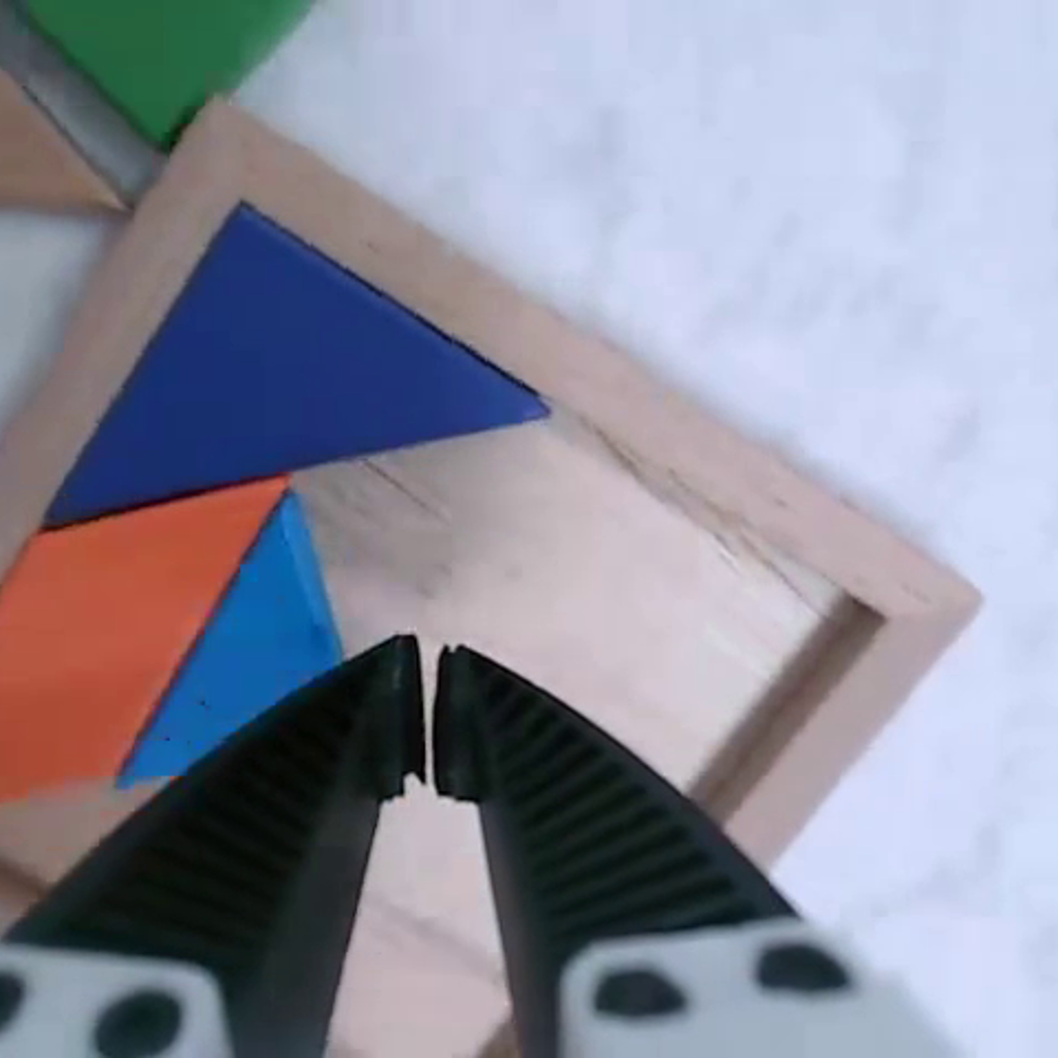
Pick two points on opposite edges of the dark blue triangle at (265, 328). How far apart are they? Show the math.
Actual size ≈ 3.1 cm
Endpoints: (239, 208), (297, 468)
Apparent size = sqrt((297 - 239)^2 + (468 - 208)^2) = 266 px
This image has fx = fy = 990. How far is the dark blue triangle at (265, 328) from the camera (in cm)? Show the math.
Distance from the camera = focal length * actual size / apparent size = 990 * 3.1 / 266 = 11.5 cm
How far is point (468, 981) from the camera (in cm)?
15.2
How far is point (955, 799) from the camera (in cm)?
14.9
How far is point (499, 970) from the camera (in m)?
0.152
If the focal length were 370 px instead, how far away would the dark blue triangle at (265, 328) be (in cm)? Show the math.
Distance from the camera = focal length * actual size / apparent size = 370 * 3.1 / 266 = 4.3 cm
